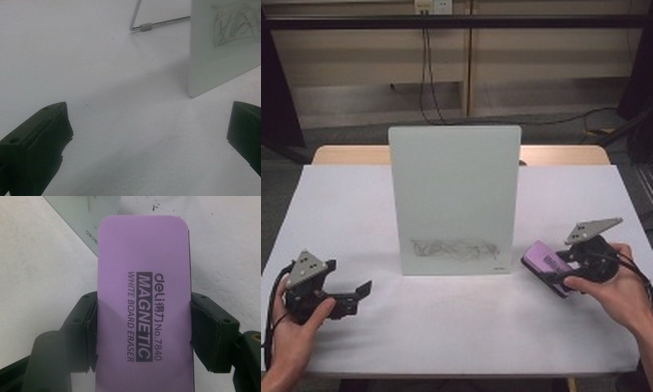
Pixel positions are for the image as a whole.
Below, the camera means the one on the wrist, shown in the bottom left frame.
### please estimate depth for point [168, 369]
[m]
0.084 m

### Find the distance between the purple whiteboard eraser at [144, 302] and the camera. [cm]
8.6 cm

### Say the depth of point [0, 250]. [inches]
7.0 in

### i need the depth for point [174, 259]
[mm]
87 mm

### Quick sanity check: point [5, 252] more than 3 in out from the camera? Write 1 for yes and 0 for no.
1

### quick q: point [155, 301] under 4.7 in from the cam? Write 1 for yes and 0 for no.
1

